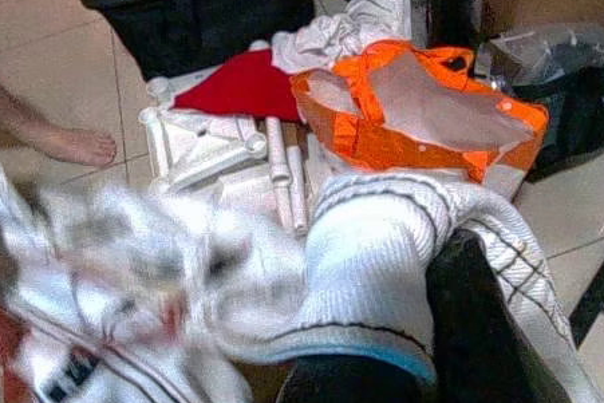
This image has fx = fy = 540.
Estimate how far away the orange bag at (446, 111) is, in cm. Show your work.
Physical size: about 38.0 cm
Edges: (294, 95), (546, 123)
Apparent size = sqrt((546 - 294)^2 + (123 - 95)^2) = 254 px
Depth = focal length * physical size / apparent size = 540 * 38.0 / 254 = 80.8 cm
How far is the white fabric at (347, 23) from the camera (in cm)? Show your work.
Physical size: about 29.5 cm
Edges: (273, 50), (410, 1)
Apparent size = sqrt((410 - 273)^2 + (50 - 1)^2) = 145 px
Depth = focal length * physical size / apparent size = 540 * 29.5 / 145 = 109.9 cm
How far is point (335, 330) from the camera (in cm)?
6.2
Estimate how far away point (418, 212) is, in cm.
8.6
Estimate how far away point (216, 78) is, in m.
1.144
